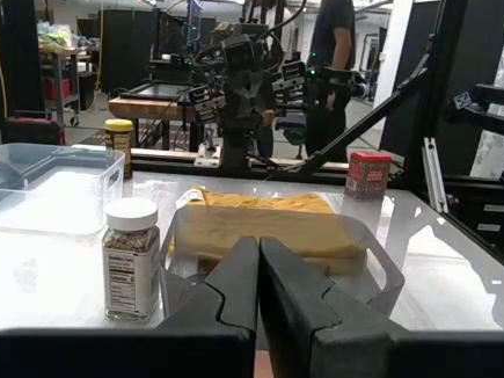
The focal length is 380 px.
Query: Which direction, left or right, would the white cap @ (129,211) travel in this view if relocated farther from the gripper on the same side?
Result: Left
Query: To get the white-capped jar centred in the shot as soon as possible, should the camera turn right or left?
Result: Left
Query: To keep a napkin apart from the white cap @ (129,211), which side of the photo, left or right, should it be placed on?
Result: Right
